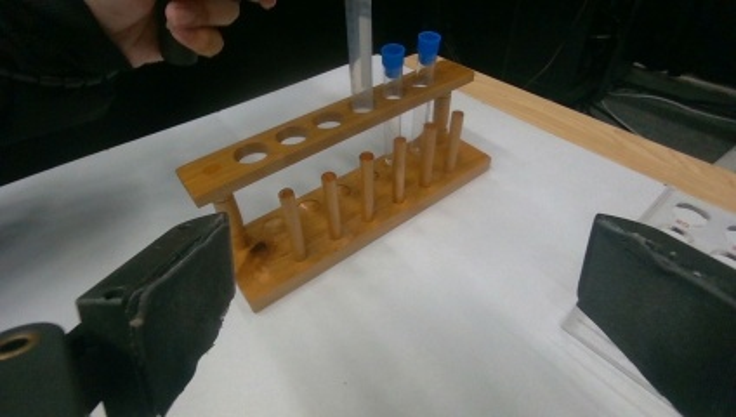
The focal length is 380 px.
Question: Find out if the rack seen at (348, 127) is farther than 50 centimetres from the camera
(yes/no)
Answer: no

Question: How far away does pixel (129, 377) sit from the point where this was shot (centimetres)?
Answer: around 5.8 centimetres

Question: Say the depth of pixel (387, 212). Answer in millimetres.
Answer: around 296 millimetres

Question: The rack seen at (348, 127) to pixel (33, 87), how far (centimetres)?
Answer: around 20.1 centimetres

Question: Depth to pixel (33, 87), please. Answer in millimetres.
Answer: around 239 millimetres

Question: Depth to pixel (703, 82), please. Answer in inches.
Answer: around 68.0 inches

